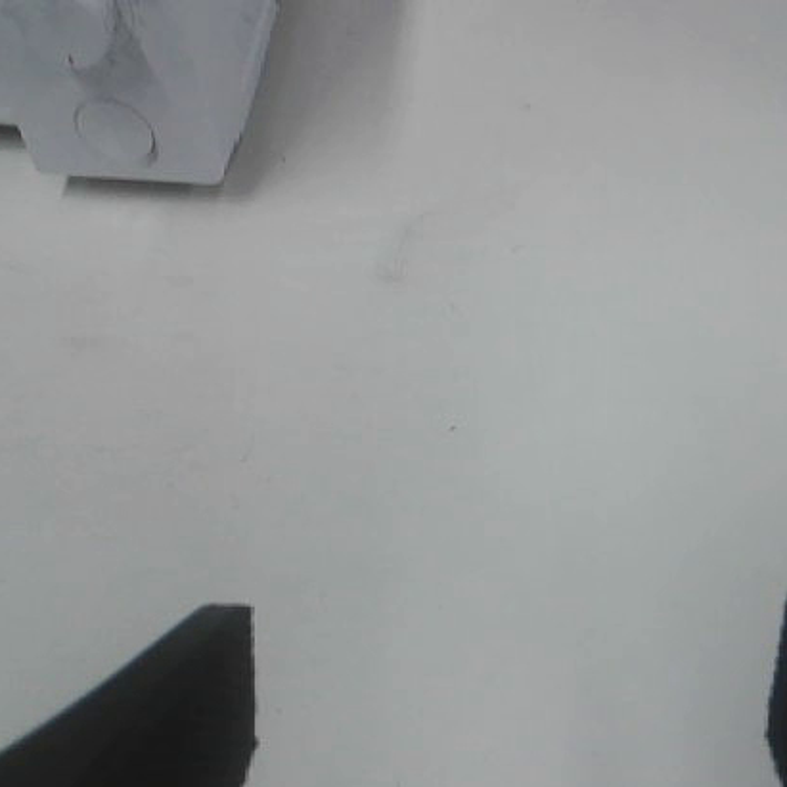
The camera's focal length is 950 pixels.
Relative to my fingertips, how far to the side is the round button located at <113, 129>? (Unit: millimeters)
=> Left by 182 millimeters.
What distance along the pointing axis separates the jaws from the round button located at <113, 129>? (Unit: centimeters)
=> 38.0 centimeters.
